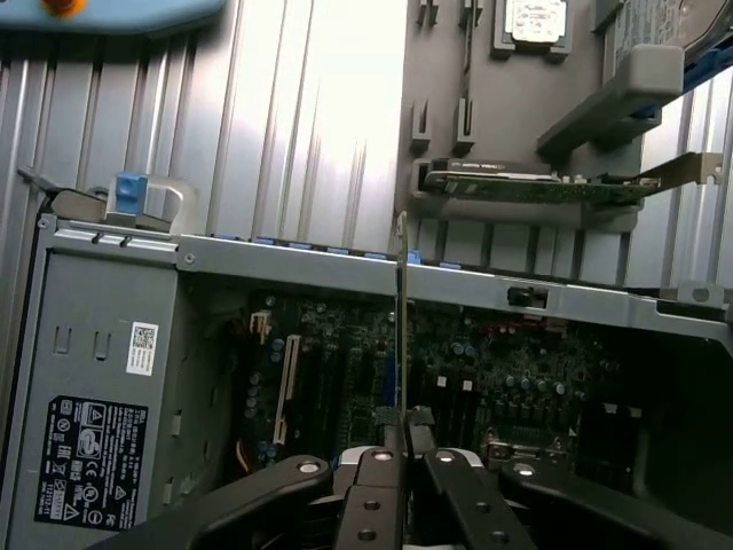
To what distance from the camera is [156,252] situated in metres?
0.220

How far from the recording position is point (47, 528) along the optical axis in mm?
222

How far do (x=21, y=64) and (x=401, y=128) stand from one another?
1.090 ft

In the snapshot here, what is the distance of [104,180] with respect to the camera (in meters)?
0.386

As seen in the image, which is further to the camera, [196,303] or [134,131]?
[134,131]

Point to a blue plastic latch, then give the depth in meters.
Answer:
[128, 188], 0.226 meters

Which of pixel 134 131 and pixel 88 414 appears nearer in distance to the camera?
pixel 88 414

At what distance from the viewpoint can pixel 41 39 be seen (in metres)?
0.385

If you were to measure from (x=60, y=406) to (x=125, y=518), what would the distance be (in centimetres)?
6.5

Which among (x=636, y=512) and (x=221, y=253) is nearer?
(x=636, y=512)

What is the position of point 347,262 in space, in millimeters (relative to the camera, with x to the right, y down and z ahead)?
(-9, -8, 219)

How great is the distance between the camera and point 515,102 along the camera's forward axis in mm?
381

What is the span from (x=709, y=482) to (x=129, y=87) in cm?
53.2

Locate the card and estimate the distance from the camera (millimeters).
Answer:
[540,183], 307 millimeters

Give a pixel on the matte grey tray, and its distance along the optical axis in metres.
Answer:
[442, 70], 0.382 metres

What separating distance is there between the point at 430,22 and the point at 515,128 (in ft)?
0.383

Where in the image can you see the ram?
[402,332]

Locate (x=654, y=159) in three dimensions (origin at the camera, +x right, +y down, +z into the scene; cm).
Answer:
(25.2, -10.5, 38.9)

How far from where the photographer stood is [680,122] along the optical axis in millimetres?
391

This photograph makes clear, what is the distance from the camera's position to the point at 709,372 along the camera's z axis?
0.300 metres

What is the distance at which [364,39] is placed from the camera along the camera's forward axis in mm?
389
